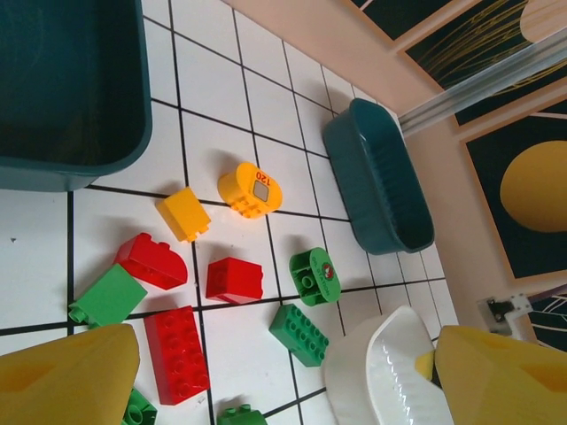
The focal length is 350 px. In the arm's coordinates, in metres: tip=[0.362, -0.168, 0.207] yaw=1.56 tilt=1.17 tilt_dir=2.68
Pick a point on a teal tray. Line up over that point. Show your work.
Teal tray: pixel (388, 227)
Spot straight below the gripper: (57, 379)
Offset right in the picture ≈ 0.324 m
Offset up in the picture ≈ 0.200 m
Picture right, in the arm's axes = (cos(yaw), sin(yaw)) = (cos(1.56), sin(1.56)) = (0.011, 1.000)
Picture up, in the arm's axes = (-sin(yaw), cos(yaw)) = (-1.000, 0.011)
Move = offset right · picture right + offset up · picture up = 0.324 · (0.011, 1.000) + 0.200 · (-1.000, 0.011) = (-0.196, 0.326) m
New position = tip + move = (0.362, -0.168) + (-0.196, 0.326) = (0.166, 0.158) m
Length of the move = √((-0.196)² + 0.326²) = 0.380 m
Lined up before moving (within 0.02 m)? 0.380 ≥ 0.02, so no
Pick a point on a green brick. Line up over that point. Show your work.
Green brick: pixel (292, 328)
Spot straight below the gripper: (57, 379)
Offset right in the picture ≈ 0.188 m
Offset up in the picture ≈ 0.057 m
Picture right, in the arm's axes = (cos(yaw), sin(yaw)) = (cos(1.56), sin(1.56)) = (0.011, 1.000)
Picture up, in the arm's axes = (-sin(yaw), cos(yaw)) = (-1.000, 0.011)
Move = offset right · picture right + offset up · picture up = 0.188 · (0.011, 1.000) + 0.057 · (-1.000, 0.011) = (-0.055, 0.189) m
New position = tip + move = (0.362, -0.168) + (-0.055, 0.189) = (0.307, 0.021) m
Length of the move = √((-0.055)² + 0.189²) = 0.197 m
Lined up before moving (within 0.02 m)? 0.197 ≥ 0.02, so no
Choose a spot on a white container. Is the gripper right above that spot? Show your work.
White container: pixel (381, 374)
Spot straight below the gripper: (57, 379)
Offset right in the picture ≈ 0.351 m
Offset up in the picture ≈ 0.025 m
Picture right, in the arm's axes = (cos(yaw), sin(yaw)) = (cos(1.56), sin(1.56)) = (0.011, 1.000)
Picture up, in the arm's axes = (-sin(yaw), cos(yaw)) = (-1.000, 0.011)
Move = offset right · picture right + offset up · picture up = 0.351 · (0.011, 1.000) + 0.025 · (-1.000, 0.011) = (-0.021, 0.351) m
New position = tip + move = (0.362, -0.168) + (-0.021, 0.351) = (0.341, 0.183) m
Length of the move = √((-0.021)² + 0.351²) = 0.352 m
Lined up (within 0.02 m)? 0.352 ≥ 0.02, so no
